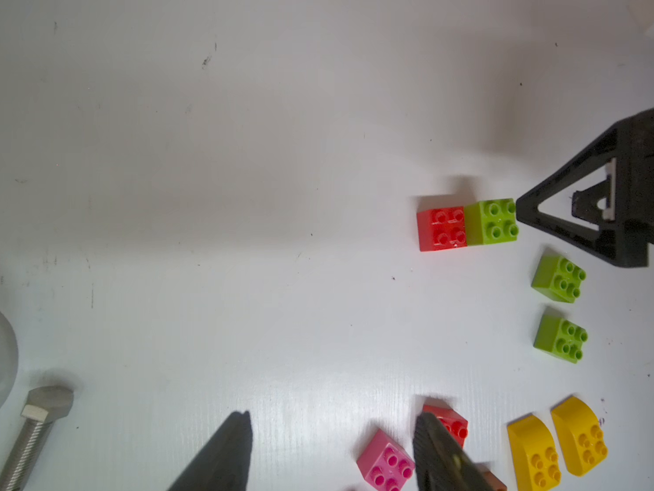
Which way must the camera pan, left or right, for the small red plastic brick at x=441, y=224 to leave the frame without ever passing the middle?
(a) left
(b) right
a
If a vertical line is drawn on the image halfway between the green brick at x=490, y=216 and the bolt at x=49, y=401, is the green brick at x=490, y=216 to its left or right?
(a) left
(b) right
b
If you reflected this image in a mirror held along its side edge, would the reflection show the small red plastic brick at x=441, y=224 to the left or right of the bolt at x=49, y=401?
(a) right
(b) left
b
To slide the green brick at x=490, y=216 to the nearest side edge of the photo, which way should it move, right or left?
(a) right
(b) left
a
